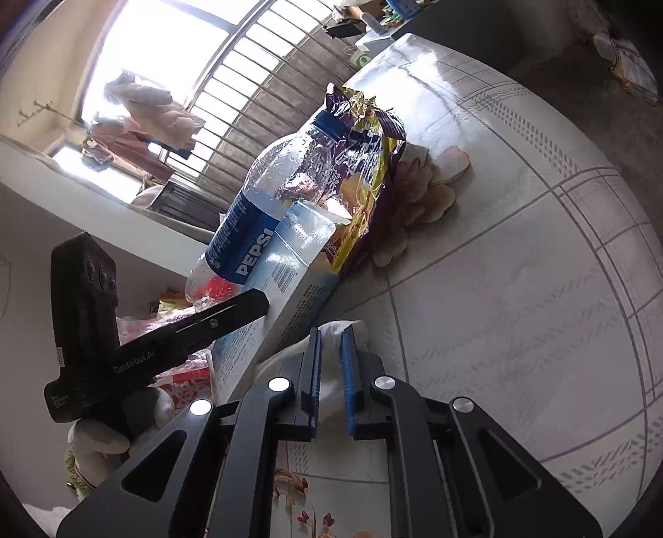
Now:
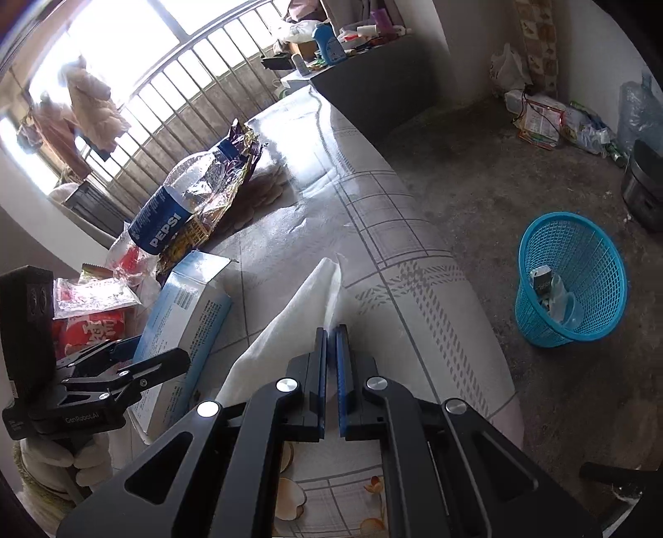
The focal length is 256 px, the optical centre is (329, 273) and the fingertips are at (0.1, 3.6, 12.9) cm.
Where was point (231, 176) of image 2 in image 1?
[347, 163]
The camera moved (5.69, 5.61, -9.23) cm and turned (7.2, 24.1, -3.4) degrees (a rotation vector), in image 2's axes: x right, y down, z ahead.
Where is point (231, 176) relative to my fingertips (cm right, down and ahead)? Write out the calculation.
Match in image 1: (347, 163)
Lens distortion: too large to triangulate
Estimated depth ≈ 29.7 cm
Right of the camera ≈ -12.6 cm
Down from the camera ≈ -12.7 cm
Offset = (right, down, depth) - fingertips = (-12.6, -12.7, 29.7) - (0.1, 3.6, 12.9) = (-12.7, -16.3, 16.8) cm
If I closed now, would that point be between the fingertips? no
